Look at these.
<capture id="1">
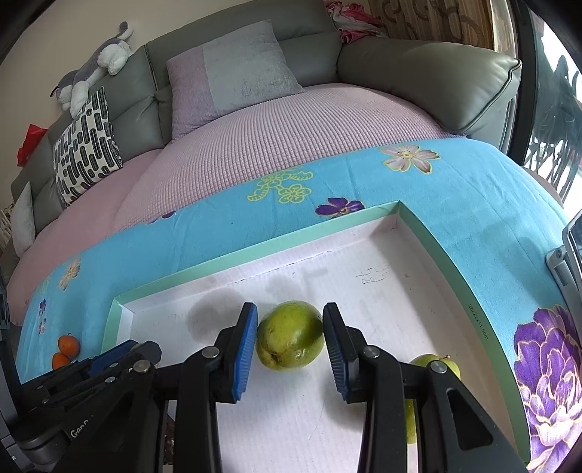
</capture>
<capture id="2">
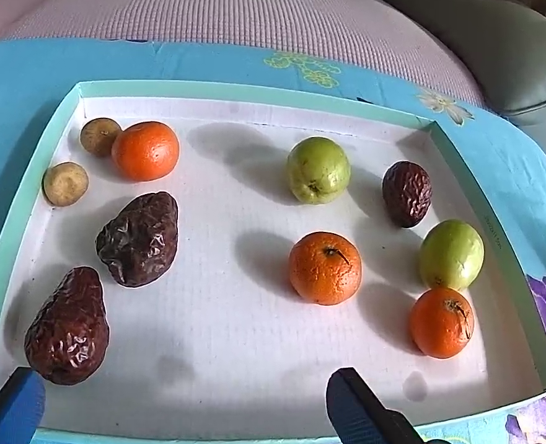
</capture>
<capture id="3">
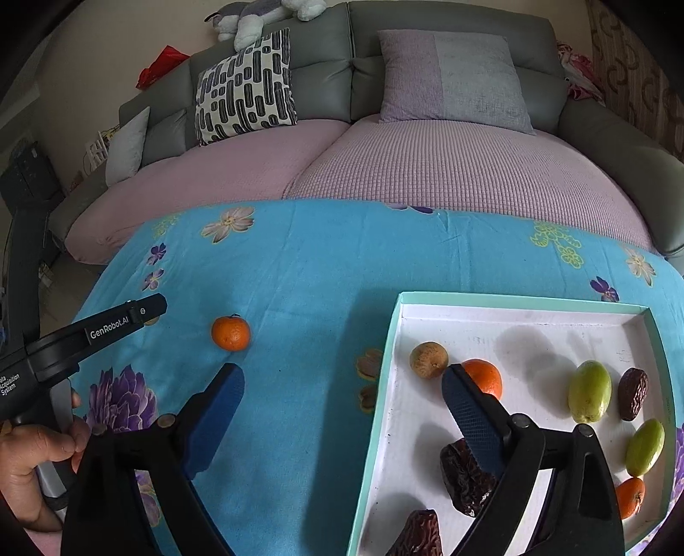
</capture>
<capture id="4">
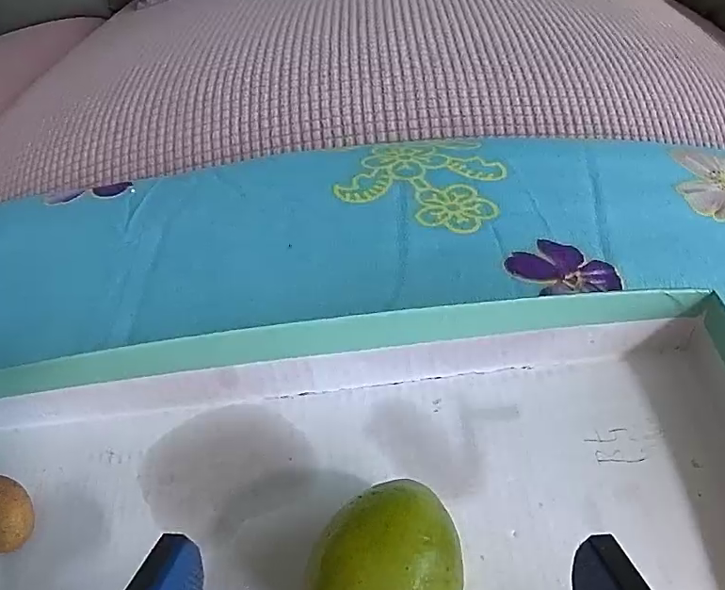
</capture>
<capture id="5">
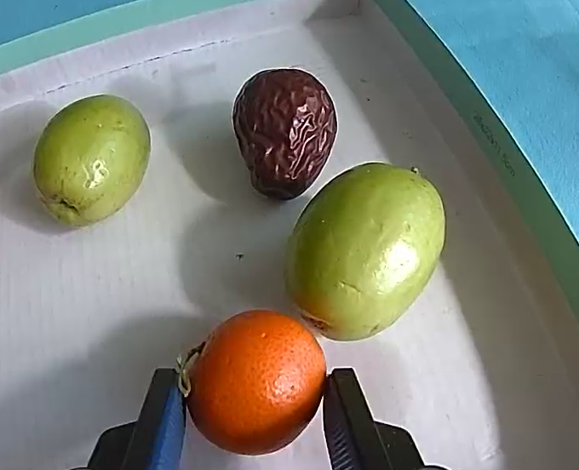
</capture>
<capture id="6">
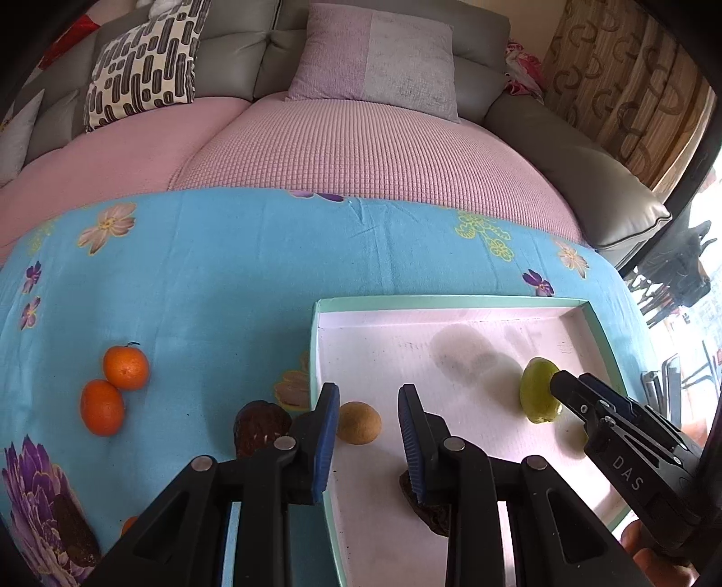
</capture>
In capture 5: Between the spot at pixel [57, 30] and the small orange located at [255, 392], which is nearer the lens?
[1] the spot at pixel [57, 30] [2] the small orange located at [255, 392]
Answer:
[2] the small orange located at [255, 392]
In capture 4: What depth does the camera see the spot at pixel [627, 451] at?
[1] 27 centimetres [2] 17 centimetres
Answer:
[2] 17 centimetres
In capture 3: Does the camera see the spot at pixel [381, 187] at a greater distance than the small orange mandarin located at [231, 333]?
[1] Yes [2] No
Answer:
[1] Yes
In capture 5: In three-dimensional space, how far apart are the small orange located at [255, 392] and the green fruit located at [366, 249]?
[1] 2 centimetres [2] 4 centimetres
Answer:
[2] 4 centimetres
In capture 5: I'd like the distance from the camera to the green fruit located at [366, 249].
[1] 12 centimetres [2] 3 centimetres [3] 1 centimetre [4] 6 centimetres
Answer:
[1] 12 centimetres
